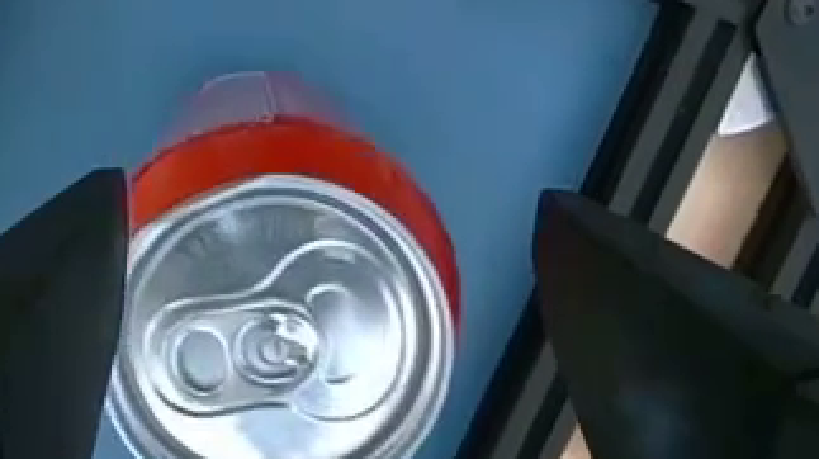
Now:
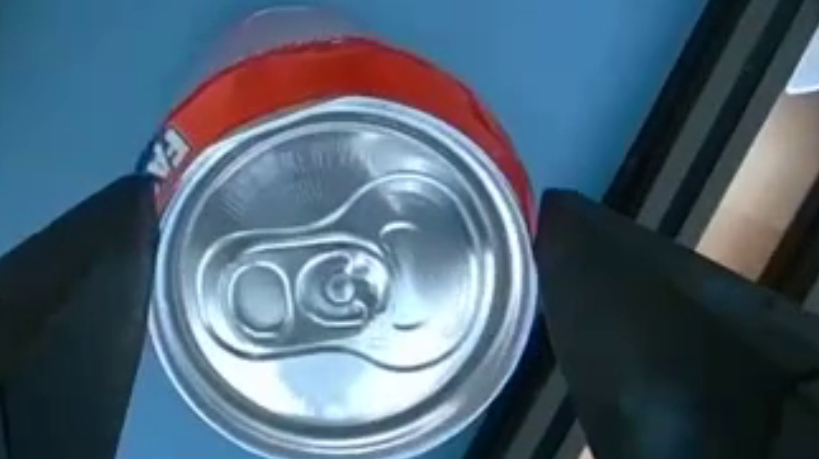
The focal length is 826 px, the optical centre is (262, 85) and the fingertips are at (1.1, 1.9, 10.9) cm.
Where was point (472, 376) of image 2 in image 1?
[403, 423]
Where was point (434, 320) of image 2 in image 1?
[362, 374]
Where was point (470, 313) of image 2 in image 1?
[395, 366]
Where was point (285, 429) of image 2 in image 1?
out of view
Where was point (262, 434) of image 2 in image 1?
out of view
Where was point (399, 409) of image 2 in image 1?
[333, 458]
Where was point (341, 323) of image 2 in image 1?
[275, 380]
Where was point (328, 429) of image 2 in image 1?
out of view
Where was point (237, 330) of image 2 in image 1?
[181, 390]
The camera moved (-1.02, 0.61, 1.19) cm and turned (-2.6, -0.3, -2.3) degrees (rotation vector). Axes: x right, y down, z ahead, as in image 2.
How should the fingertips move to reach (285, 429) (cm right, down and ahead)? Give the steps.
In image 1: out of view, so can't triangulate
Estimated depth: about 10.7 cm
Right of the camera = (x - centre x) * depth / focal length = (285 - 262) * 10.7 / 826 = 0.3 cm
Down from the camera = (y - centre y) * depth / focal length = (429 - 85) * 10.7 / 826 = 4.5 cm
From the fingertips = (right, down, depth) - fingertips = (0.3, 4.5, 10.7) - (1.1, 1.9, 10.9) = (-0.8, 2.6, -0.2) cm
Between the fingers? no
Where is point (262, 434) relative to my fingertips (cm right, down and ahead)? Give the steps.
In image 1: out of view, so can't triangulate
Estimated depth: about 10.7 cm
Right of the camera = (x - centre x) * depth / focal length = (262 - 262) * 10.7 / 826 = 0.0 cm
Down from the camera = (y - centre y) * depth / focal length = (434 - 85) * 10.7 / 826 = 4.5 cm
From the fingertips = (right, down, depth) - fingertips = (0.0, 4.5, 10.7) - (1.1, 1.9, 10.9) = (-1.1, 2.6, -0.2) cm
Between the fingers? no
